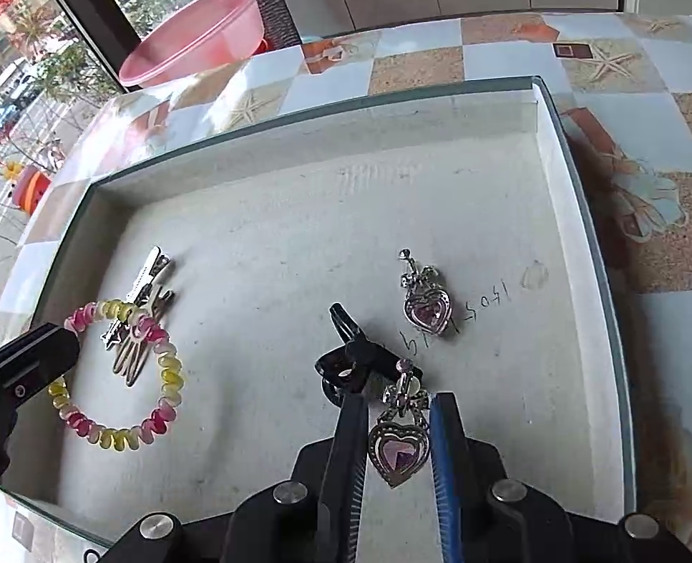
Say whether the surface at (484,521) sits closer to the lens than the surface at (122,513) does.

yes

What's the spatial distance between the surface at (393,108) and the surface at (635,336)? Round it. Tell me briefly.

Looks like 6 inches.

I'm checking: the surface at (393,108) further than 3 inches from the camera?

yes

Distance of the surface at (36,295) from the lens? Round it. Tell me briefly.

I'd say 11 inches.

